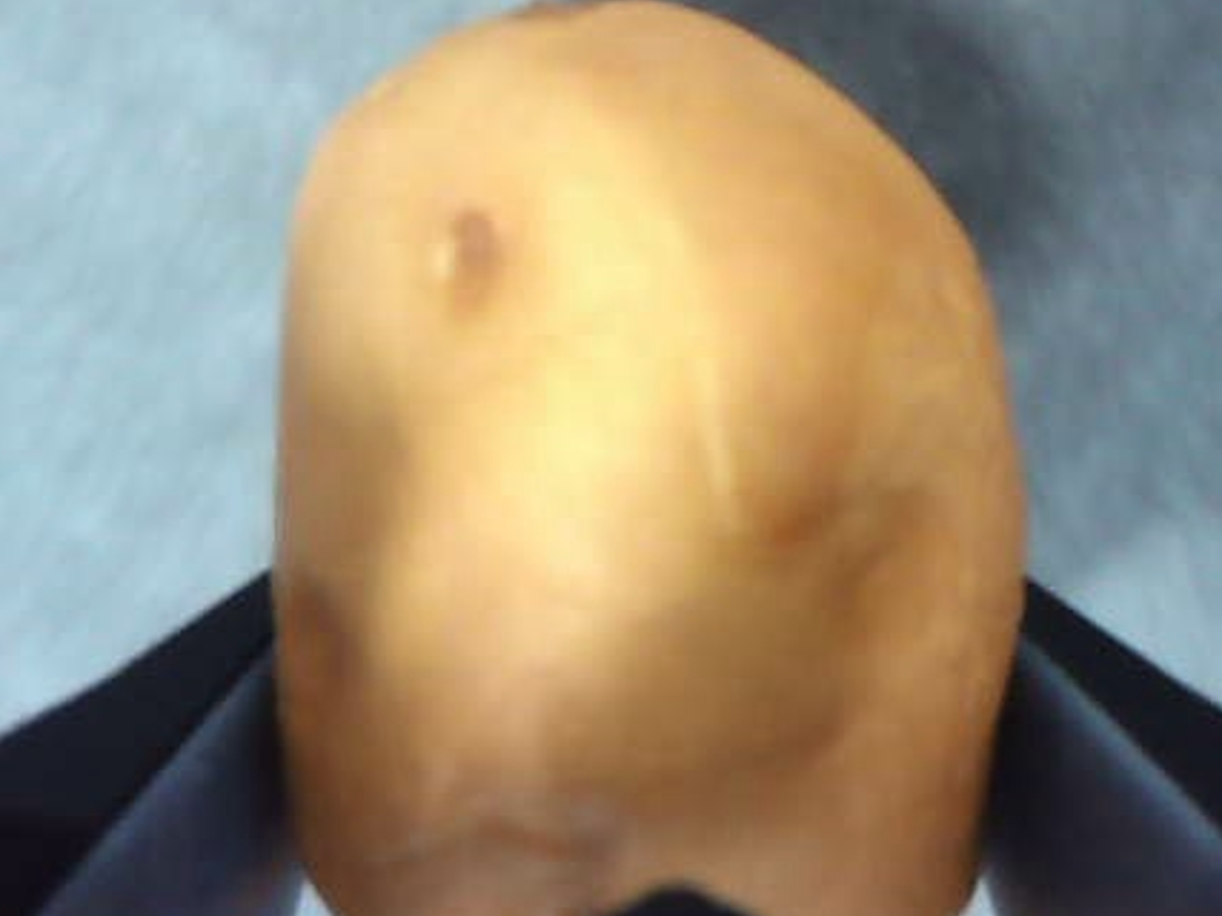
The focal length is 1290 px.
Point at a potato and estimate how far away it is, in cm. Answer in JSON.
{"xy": [653, 505], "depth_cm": 7.4}
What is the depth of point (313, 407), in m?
0.089
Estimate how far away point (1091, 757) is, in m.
0.094
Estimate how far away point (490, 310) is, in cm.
8.0
